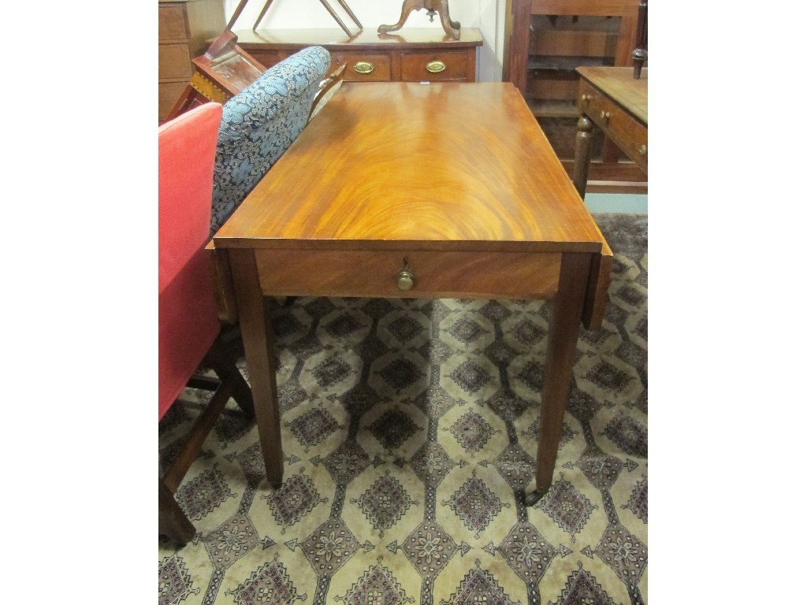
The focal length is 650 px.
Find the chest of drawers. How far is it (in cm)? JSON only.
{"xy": [376, 52], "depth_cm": 304.6}
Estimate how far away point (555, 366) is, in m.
1.431
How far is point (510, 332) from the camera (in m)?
2.266
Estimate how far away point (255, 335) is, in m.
1.426
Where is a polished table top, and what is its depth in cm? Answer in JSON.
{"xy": [418, 179], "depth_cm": 152.2}
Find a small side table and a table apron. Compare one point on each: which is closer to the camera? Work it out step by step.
Small side table: pixel (610, 115), depth ≈ 220.5 cm
Table apron: pixel (419, 264), depth ≈ 131.2 cm
Depths: 131.2 < 220.5
Closer: table apron
